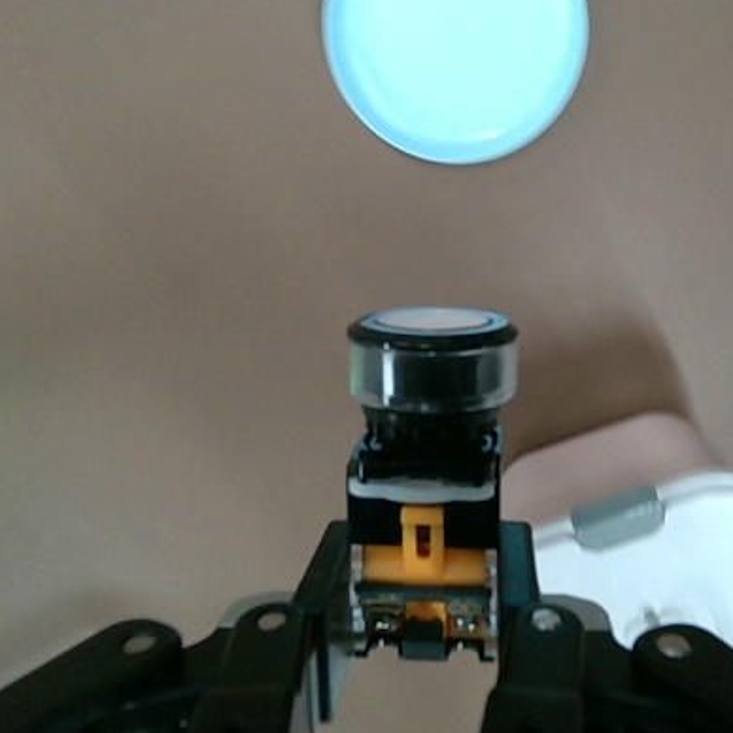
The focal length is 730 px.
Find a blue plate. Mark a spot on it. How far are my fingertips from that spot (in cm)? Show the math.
Where the fingertips would meet: pixel (426, 588), depth ≈ 16.4 cm
Blue plate: pixel (456, 10), depth ≈ 52.8 cm
Forward = object depth - fingertip depth = 52.8 - 16.4 = 36.4 cm
Right of the fingertips ≈ -0.2 cm
Down from the fingertips ≈ -28.0 cm
Total distance = √(forward² + right² + down²) = √(36.4² + (-0.2)² + (-28.0)²) = 45.9 cm
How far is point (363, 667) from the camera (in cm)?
78.7
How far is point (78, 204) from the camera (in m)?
0.572
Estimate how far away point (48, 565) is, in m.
0.710
